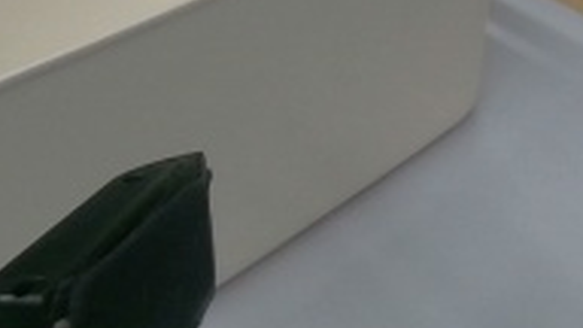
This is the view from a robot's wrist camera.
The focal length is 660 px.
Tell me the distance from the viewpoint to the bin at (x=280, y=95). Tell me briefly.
Maybe 24.6 cm.
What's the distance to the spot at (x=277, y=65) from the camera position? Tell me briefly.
Approximately 23.6 cm.
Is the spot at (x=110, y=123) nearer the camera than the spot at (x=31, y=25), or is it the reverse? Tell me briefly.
The spot at (x=110, y=123) is closer to the camera.
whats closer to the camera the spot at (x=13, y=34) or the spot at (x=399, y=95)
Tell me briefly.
The spot at (x=399, y=95).
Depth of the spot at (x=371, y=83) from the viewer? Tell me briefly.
The depth is 27.2 cm.
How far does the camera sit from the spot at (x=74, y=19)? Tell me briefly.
Estimated at 38.2 cm.
